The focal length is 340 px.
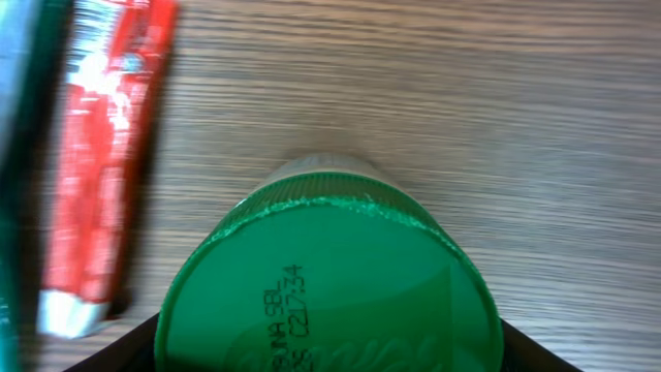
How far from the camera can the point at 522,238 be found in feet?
0.48

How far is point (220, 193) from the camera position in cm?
14.2

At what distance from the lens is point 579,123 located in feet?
0.46

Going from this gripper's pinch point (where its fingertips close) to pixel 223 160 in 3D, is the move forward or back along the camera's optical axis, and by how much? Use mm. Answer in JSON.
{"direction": "forward", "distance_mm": 45}

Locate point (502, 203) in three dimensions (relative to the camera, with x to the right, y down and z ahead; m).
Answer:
(0.076, 0.008, 0.145)

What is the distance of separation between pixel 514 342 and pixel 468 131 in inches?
3.72

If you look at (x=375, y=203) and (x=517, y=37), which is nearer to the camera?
(x=375, y=203)

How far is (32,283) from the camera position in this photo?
14.6 cm

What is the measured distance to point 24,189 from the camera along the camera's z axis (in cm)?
13.7

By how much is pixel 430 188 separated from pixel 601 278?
9.2cm

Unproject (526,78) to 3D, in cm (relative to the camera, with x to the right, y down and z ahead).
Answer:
(8.1, -4.4, 13.6)

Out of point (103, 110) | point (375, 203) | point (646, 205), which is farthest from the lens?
point (646, 205)

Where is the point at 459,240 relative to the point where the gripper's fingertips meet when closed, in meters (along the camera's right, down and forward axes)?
(0.058, -0.011, 0.053)

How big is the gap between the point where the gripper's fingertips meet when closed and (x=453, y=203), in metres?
0.08

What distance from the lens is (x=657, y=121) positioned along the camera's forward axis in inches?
5.51

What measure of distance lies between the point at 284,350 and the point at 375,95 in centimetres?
10.4

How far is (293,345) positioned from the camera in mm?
61

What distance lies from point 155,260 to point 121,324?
0.04 meters

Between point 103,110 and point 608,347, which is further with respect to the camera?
point 608,347

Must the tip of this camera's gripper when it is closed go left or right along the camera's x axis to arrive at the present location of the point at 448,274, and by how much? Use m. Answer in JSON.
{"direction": "right", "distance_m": 0.022}

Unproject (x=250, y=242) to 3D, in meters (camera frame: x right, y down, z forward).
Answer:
(-0.013, 0.010, 0.058)

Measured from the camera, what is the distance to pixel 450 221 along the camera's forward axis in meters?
0.15

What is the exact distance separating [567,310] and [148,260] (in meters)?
0.19

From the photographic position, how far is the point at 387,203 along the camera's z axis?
0.06 metres

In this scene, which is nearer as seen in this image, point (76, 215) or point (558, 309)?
point (76, 215)

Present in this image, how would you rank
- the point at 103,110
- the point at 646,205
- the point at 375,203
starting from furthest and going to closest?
the point at 646,205 → the point at 103,110 → the point at 375,203

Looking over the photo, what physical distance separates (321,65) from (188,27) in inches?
2.13
